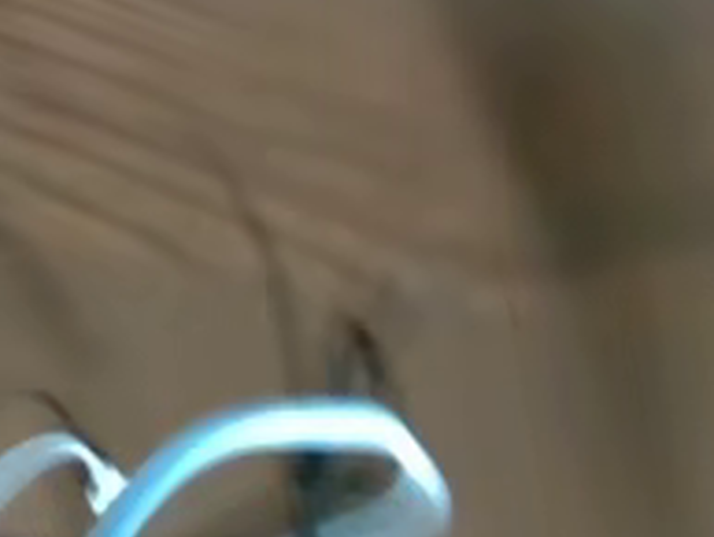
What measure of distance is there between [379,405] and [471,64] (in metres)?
0.157

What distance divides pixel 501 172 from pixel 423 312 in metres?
0.083

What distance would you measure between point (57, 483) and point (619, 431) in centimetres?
33.5

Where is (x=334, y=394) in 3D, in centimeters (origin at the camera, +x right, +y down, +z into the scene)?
(-1.0, 5.0, 48.7)

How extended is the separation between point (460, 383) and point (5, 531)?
0.234 m

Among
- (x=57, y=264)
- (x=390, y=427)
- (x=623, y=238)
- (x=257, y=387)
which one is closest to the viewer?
(x=57, y=264)

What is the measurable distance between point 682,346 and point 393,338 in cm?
22.6

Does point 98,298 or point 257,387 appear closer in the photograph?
point 98,298

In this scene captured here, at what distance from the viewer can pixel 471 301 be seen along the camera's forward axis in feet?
1.813

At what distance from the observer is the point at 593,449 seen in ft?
2.039

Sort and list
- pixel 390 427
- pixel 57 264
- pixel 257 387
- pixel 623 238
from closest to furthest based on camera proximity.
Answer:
pixel 57 264
pixel 257 387
pixel 390 427
pixel 623 238

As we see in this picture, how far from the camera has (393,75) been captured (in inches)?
20.36

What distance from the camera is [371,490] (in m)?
0.502

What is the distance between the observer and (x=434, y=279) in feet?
1.751

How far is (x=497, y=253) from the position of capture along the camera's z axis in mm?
567

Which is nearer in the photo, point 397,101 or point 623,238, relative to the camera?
point 397,101

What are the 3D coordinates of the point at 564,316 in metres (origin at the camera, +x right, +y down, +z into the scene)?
(0.092, 0.023, 0.605)

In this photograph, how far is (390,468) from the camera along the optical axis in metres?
0.512

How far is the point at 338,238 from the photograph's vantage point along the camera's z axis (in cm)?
49.0

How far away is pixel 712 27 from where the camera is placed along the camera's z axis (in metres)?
0.712

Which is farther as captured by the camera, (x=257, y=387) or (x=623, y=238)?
(x=623, y=238)

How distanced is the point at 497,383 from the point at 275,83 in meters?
0.181

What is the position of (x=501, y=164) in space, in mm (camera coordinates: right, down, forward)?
(60, -46, 570)
